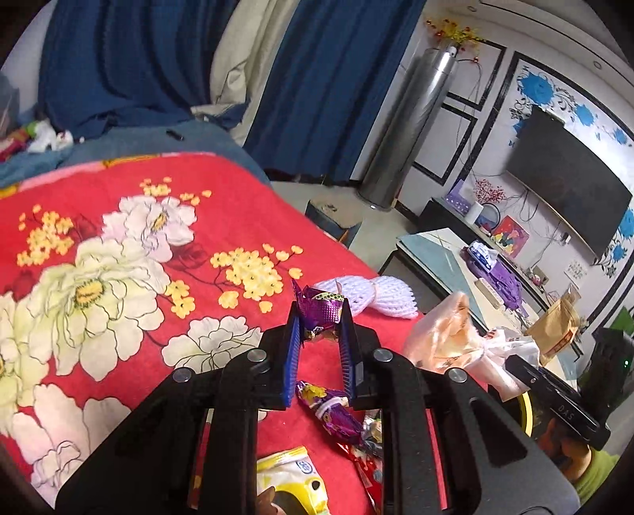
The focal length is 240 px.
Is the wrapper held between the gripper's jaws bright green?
No, it's purple.
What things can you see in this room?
A bed, curtains, wrapped snacks, a TV, a desk and a gripper
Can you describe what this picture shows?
A black gripper holds a small shiny wrapped item over a bed with a flowered cover, in a room with a wall-mounted TV and a cluttered desk.
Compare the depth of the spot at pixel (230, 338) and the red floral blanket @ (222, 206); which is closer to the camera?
The spot at pixel (230, 338).
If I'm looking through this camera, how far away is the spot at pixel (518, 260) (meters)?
Approximately 1.601 meters.
